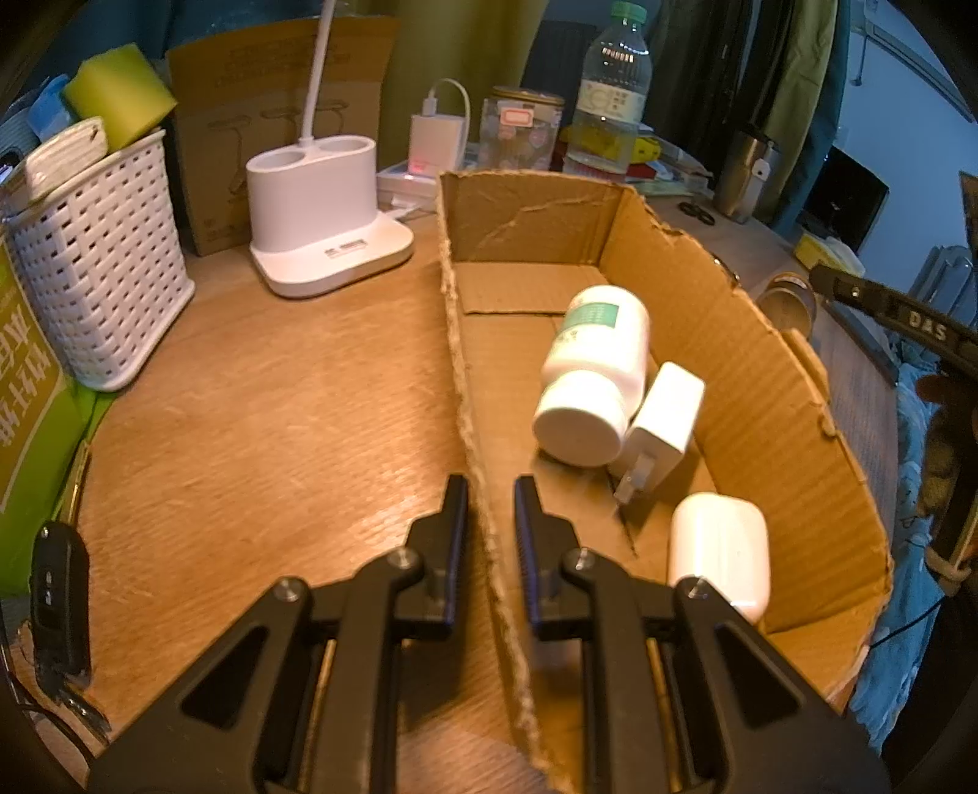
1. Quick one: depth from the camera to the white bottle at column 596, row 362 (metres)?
The camera is 0.13 m from the white bottle at column 596, row 362.
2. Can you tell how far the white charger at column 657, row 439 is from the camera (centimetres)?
The depth is 12 cm.
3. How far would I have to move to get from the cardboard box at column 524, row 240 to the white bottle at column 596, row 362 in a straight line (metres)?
They're about 0.13 m apart.
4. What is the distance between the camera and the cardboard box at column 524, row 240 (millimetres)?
229 mm, roughly.
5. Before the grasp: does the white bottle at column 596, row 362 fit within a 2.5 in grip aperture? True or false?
true
